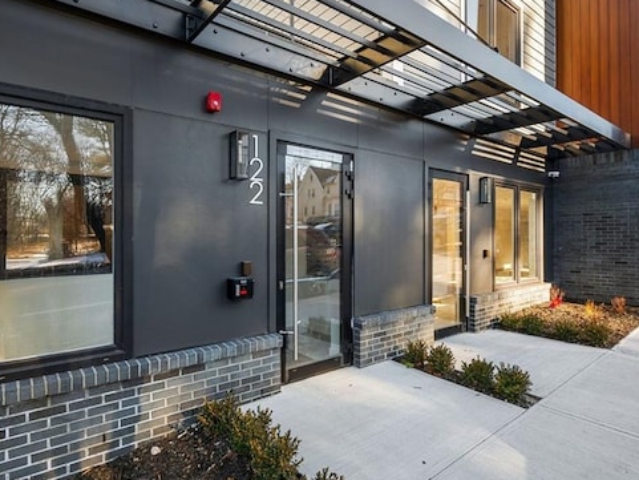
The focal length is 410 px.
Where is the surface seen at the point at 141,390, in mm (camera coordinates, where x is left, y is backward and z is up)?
(1355, -3144, -1143)

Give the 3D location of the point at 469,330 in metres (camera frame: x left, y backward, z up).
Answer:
(-2.32, -6.29, -1.39)

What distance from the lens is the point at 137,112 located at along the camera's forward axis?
318 cm

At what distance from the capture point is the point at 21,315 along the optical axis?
2784 mm

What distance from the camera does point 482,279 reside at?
6571 mm

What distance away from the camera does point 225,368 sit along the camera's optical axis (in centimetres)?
359

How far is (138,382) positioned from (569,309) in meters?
7.52

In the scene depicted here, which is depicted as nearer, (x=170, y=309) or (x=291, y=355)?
(x=170, y=309)

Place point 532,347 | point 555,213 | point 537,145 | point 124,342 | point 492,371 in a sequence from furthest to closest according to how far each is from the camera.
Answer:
point 555,213 > point 537,145 > point 532,347 > point 492,371 > point 124,342

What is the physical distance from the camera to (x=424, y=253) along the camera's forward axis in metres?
5.54

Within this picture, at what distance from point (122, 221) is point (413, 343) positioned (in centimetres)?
362

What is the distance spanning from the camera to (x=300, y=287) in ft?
14.2

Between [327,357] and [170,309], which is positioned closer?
[170,309]

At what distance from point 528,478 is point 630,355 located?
346 cm

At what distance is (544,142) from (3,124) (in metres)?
7.29

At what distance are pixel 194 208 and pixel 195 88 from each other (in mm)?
1015

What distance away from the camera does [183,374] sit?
11.0 feet

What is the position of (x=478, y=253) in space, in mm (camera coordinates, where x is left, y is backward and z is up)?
(-2549, -6491, -210)

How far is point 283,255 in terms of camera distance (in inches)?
161

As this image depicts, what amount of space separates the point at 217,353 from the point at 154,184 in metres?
1.49

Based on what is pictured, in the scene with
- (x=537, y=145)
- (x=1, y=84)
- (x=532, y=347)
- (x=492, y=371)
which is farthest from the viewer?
(x=537, y=145)

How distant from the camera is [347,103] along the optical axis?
4599mm

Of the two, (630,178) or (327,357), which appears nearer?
(327,357)
